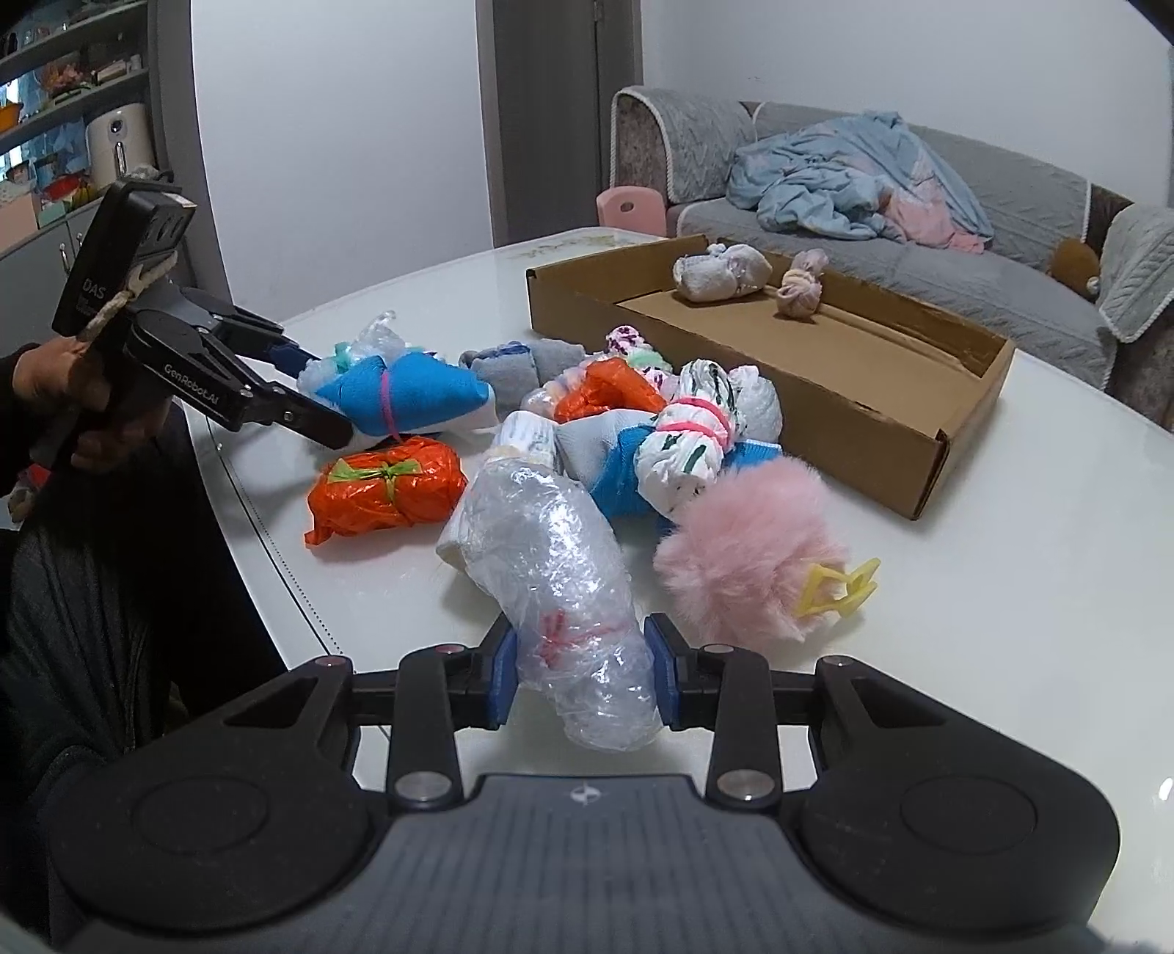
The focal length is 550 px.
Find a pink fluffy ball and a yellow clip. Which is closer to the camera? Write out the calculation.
Pink fluffy ball: pixel (735, 561), depth ≈ 15.6 cm
Yellow clip: pixel (858, 584), depth ≈ 17.9 cm
Depths: 15.6 < 17.9
Closer: pink fluffy ball
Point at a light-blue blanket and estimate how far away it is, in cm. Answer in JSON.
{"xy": [829, 177], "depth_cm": 113.4}
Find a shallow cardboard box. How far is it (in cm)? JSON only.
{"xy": [886, 382], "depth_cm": 34.1}
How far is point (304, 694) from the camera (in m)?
0.080
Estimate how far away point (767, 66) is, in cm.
141.9
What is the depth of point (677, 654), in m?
0.106
